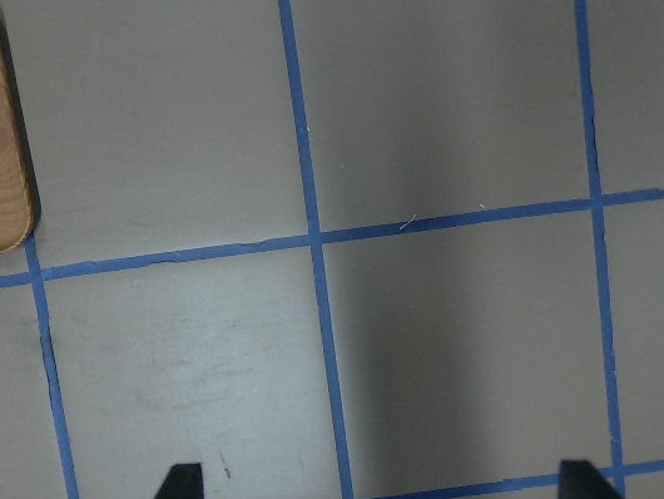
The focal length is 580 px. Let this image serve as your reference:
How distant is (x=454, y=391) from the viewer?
1.645 feet

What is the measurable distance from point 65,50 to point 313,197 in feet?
0.779

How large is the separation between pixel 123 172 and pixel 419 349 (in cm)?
29.3

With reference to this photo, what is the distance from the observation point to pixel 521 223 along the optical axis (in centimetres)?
49.2

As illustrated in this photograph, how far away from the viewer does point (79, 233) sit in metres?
0.492

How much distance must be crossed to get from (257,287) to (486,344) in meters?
0.203

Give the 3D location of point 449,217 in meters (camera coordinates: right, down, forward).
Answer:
(0.099, -0.027, 0.492)

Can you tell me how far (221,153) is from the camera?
1.602 ft

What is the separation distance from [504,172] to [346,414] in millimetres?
248

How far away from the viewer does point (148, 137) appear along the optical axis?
487 mm

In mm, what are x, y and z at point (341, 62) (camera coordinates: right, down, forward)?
(8, -155, 484)

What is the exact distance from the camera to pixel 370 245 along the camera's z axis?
0.493 metres

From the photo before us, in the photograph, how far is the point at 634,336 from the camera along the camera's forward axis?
0.498m

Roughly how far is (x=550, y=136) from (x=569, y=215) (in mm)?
68

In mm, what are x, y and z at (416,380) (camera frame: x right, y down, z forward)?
(73, 114, 501)

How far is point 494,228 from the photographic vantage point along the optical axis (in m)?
0.492

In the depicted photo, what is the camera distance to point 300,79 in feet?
1.590

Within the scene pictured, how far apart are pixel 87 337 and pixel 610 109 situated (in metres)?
0.484
